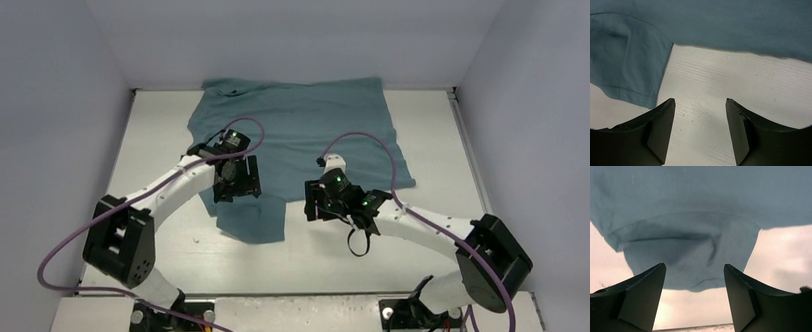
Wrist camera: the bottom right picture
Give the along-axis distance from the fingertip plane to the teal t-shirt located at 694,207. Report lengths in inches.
3.1
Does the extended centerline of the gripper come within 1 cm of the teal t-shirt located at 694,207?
No
